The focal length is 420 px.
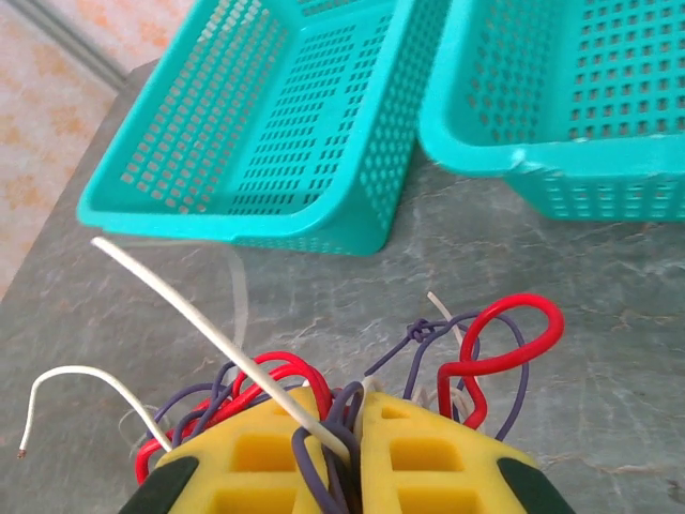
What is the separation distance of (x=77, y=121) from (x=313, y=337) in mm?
662

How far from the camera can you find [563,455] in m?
0.195

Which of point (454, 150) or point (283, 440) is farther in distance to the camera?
point (454, 150)

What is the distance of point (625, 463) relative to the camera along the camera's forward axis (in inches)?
7.22

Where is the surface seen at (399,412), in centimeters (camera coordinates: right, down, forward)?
(1.0, 3.0, 7.9)

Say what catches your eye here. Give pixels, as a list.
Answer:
- dark strand [419,338]

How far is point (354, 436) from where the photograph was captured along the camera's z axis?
0.236ft

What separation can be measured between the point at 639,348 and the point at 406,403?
17.4 centimetres

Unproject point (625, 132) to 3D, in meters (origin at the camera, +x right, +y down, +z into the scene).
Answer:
(0.167, -0.073, 0.248)

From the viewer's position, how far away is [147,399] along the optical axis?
34.9cm

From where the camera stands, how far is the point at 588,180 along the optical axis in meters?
0.144

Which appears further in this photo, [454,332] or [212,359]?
[212,359]

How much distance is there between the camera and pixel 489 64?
0.218 metres

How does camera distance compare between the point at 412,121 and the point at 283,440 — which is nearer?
the point at 283,440

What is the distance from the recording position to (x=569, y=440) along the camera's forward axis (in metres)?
0.197

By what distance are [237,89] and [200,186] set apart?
113 mm

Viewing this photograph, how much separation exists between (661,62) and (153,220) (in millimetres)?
330

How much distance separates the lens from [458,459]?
6.4 centimetres
